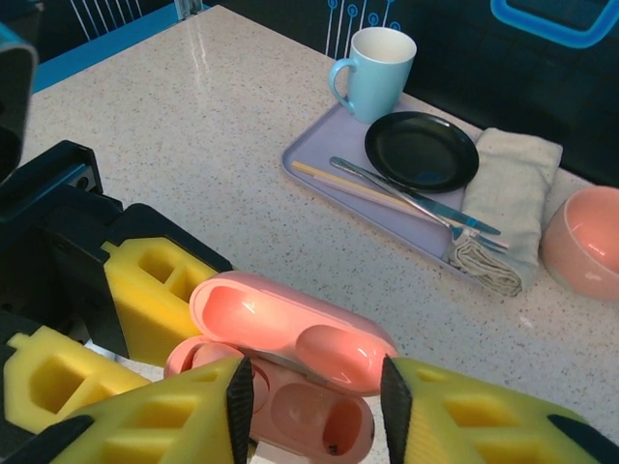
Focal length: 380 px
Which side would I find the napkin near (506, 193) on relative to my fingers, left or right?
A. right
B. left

A

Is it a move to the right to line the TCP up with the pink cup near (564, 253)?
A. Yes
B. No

A

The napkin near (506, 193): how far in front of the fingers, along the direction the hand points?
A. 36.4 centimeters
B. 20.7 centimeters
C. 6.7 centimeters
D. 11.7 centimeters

A

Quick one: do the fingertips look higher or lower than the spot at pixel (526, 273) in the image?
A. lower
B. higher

A

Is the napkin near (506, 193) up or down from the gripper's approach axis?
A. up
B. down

B

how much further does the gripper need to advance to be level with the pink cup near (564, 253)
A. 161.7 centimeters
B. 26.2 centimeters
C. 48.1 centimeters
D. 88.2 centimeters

B

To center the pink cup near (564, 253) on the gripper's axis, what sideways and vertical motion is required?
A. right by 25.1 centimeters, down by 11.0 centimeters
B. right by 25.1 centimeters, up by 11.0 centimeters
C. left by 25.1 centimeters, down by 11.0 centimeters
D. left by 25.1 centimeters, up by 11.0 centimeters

A

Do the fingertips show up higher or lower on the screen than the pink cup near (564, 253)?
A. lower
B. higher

A

